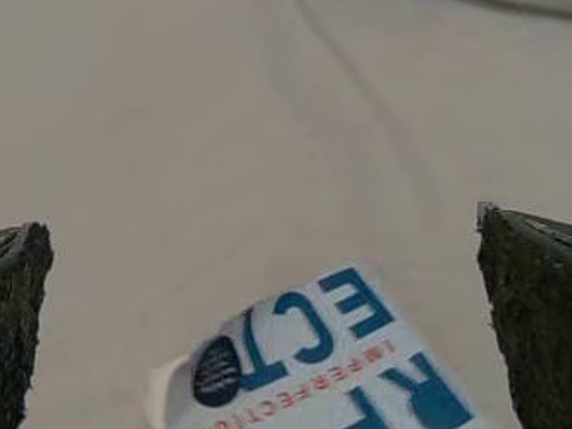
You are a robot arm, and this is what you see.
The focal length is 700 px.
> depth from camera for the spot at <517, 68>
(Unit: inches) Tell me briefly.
In this image, the depth of the spot at <517, 68> is roughly 18.9 inches.
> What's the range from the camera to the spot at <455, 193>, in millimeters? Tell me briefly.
From the viewpoint of this photo, the spot at <455, 193> is 430 millimeters away.
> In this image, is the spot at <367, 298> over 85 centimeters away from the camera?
no
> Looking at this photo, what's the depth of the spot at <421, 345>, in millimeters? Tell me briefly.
Relative to the camera, the spot at <421, 345> sits at a depth of 370 millimeters.
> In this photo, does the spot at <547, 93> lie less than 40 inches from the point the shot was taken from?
yes
